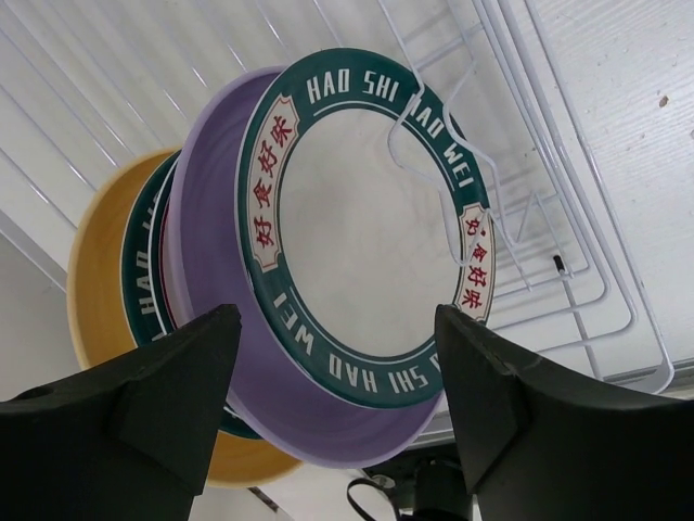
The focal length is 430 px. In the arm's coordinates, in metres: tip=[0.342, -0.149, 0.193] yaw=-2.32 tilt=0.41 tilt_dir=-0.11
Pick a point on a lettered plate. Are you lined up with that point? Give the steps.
Lettered plate: pixel (350, 265)
Going straight down, the gripper lands at: (384, 201)
Offset right in the picture ≈ -0.008 m
Offset up in the picture ≈ -0.017 m
Picture right, in the arm's axes = (cos(yaw), sin(yaw)) = (cos(-2.32), sin(-2.32)) = (-0.681, -0.732)
Picture up, in the arm's axes = (-sin(yaw), cos(yaw)) = (0.732, -0.681)
Move = offset right × picture right + offset up × picture up = -0.008 × (-0.681, -0.732) + (-0.017) × (0.732, -0.681) = (-0.007, 0.017) m
Target = tip + move = (0.342, -0.149) + (-0.007, 0.017) = (0.335, -0.132) m
Length of the move = √((-0.007)² + 0.017²) = 0.018 m
Lined up (within 0.02 m)? 0.018 < 0.02, so yes
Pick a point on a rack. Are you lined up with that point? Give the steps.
Rack: pixel (124, 73)
Going straight down, the gripper lands at: (384, 201)
Offset right in the picture ≈ -0.207 m
Offset up in the picture ≈ 0.049 m
Picture right, in the arm's axes = (cos(yaw), sin(yaw)) = (cos(-2.32), sin(-2.32)) = (-0.681, -0.732)
Picture up, in the arm's axes = (-sin(yaw), cos(yaw)) = (0.732, -0.681)
Move = offset right × picture right + offset up × picture up = -0.207 × (-0.681, -0.732) + 0.049 × (0.732, -0.681) = (0.177, 0.118) m
Target = tip + move = (0.342, -0.149) + (0.177, 0.118) = (0.519, -0.031) m
Length of the move = √(0.177² + 0.118²) = 0.213 m
Lined up (within 0.02 m)? 0.213 ≥ 0.02, so no
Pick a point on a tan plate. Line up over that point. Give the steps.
Tan plate: pixel (242, 464)
Going straight down, the gripper lands at: (384, 201)
Offset right in the picture ≈ -0.052 m
Offset up in the picture ≈ -0.110 m
Picture right, in the arm's axes = (cos(yaw), sin(yaw)) = (cos(-2.32), sin(-2.32)) = (-0.681, -0.732)
Picture up, in the arm's axes = (-sin(yaw), cos(yaw)) = (0.732, -0.681)
Move = offset right × picture right + offset up × picture up = -0.052 × (-0.681, -0.732) + (-0.110) × (0.732, -0.681) = (-0.045, 0.113) m
Target = tip + move = (0.342, -0.149) + (-0.045, 0.113) = (0.297, -0.036) m
Length of the move = √((-0.045)² + 0.113²) = 0.122 m
Lined up already (within 0.02 m)? 0.122 ≥ 0.02, so no
